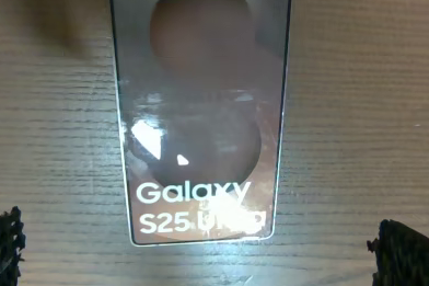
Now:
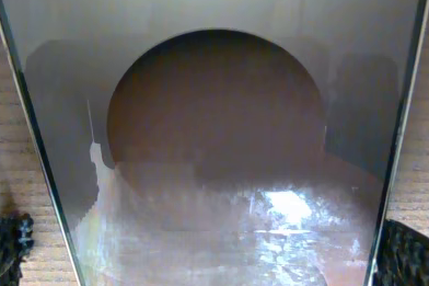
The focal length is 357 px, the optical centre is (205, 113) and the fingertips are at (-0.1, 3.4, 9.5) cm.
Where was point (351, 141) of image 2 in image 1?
[266, 36]
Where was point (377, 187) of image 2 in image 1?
[280, 65]
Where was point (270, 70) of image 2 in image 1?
out of view
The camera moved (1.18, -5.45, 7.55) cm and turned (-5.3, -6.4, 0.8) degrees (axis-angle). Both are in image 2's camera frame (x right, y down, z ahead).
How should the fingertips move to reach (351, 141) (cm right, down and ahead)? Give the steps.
Same point in image 1: (266, 36)
Lens distortion: small
Corrected for the turn = (266, 36) rotated by (5.3, 6.4, -0.8) degrees = (309, -3)
Disparity in y = -3 - 141 = -144 px
Pixels from centre = -3 - 113 = -116 px
Depth = (focal length * move down - pixels from centre * move ahead) / disparity = (357 * (-5.45) - (-116) * 7.55) / (-144) = (-1945.65 - (-875.8)) / (-144) = -1069.85 / (-144) = 7.4 cm
Right of the camera = (x - centre x) * depth / focal length = (351 - 205) * 7.4 / 357 = 3.0 cm
Down from the camera = (y - centre y) * depth / focal length = (141 - 113) * 7.4 / 357 = 0.6 cm
Offset = (right, down, depth) - fingertips = (3.0, 0.6, 7.4) - (-0.1, 3.4, 9.5) = (3.1, -2.8, -2.1) cm
Between the fingers? no
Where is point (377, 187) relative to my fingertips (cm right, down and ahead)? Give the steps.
Same point in image 1: (280, 65)
Lens distortion: small
Corrected for the turn = (280, 65) rotated by (5.3, 6.4, -0.8) degrees = (324, 27)
Disparity in y = 27 - 187 = -160 px
Pixels from centre = 27 - 113 = -86 px
Depth = (focal length * move down - pixels from centre * move ahead) / disparity = (357 * (-5.45) - (-86) * 7.55) / (-160) = (-1945.65 - (-649.3)) / (-160) = -1296.35 / (-160) = 8.1 cm
Right of the camera = (x - centre x) * depth / focal length = (377 - 205) * 8.1 / 357 = 3.9 cm
Down from the camera = (y - centre y) * depth / focal length = (187 - 113) * 8.1 / 357 = 1.7 cm
Offset = (right, down, depth) - fingertips = (3.9, 1.7, 8.1) - (-0.1, 3.4, 9.5) = (4.0, -1.7, -1.4) cm
Between the fingers? no
